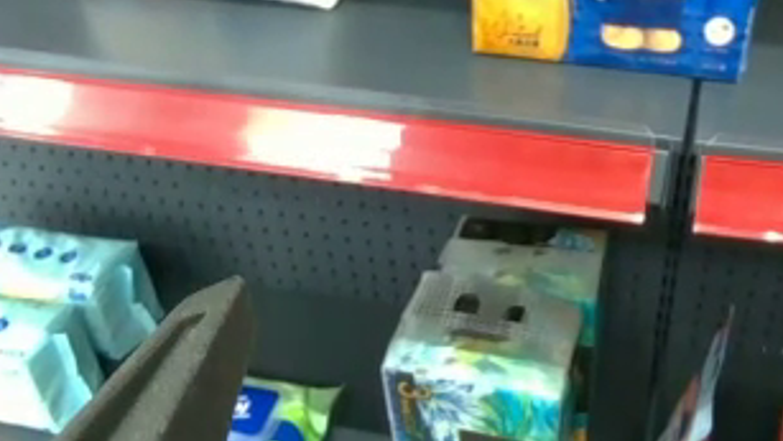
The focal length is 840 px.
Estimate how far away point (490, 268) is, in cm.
68.3
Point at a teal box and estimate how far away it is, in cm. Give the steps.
Location: (480, 350)
Edge pixels: (385, 399), (568, 415)
Size in the image = √((568 - 385)² + (415 - 399)²) = 184 px
Actual size ≈ 13.8 cm
Distance from the camera = focal length × actual size / size in the image = 840 × 13.8 / 184 = 63.0 cm
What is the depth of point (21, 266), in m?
0.842
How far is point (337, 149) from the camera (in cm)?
46.9
